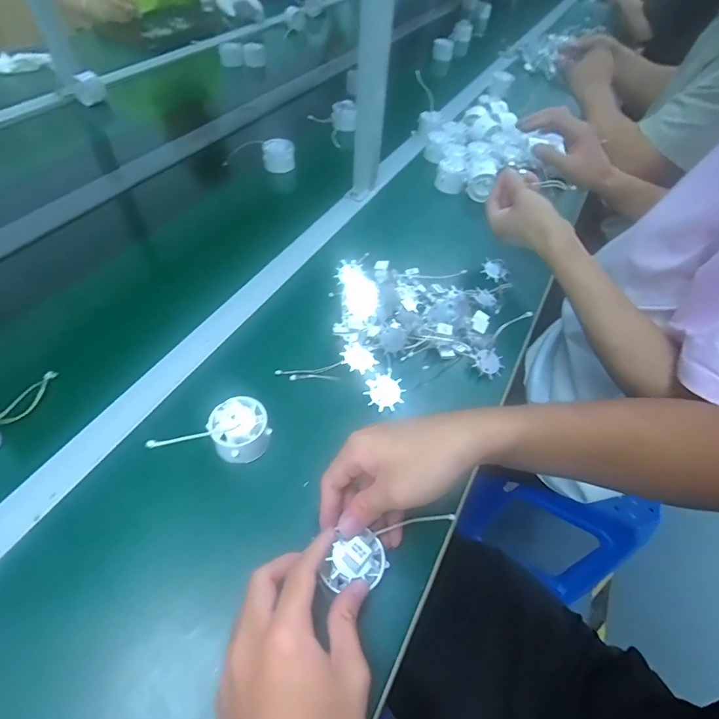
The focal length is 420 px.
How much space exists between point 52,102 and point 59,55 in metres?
0.086

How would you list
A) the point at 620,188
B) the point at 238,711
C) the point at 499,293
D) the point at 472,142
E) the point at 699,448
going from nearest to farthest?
the point at 238,711
the point at 699,448
the point at 499,293
the point at 620,188
the point at 472,142

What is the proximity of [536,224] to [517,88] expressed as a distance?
934 millimetres

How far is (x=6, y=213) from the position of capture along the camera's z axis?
79.3cm

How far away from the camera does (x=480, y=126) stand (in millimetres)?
754

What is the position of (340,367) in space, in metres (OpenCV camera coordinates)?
(-0.020, 0.009, 0.447)

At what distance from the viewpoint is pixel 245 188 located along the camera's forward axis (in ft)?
2.668

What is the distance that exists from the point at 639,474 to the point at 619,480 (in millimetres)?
14

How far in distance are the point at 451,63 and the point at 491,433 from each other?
123.4 centimetres

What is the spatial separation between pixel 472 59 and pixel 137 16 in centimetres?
87.8

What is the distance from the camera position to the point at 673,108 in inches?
25.70

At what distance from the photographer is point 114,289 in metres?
0.782

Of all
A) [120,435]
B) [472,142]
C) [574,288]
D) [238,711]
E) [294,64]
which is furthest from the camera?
[294,64]

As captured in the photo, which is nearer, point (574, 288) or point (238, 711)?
point (238, 711)

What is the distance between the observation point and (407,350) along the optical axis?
46.6 cm

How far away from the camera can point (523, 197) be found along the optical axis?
47.1 cm

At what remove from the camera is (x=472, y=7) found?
1.437 metres

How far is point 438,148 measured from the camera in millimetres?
717

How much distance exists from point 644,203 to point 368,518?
61.6 centimetres

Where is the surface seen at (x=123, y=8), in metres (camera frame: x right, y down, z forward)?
(-0.580, -0.863, 1.021)

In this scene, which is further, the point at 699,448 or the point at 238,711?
the point at 699,448

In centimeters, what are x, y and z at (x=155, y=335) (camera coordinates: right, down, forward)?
(-40.9, -4.8, 83.3)

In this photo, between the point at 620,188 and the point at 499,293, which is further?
the point at 620,188
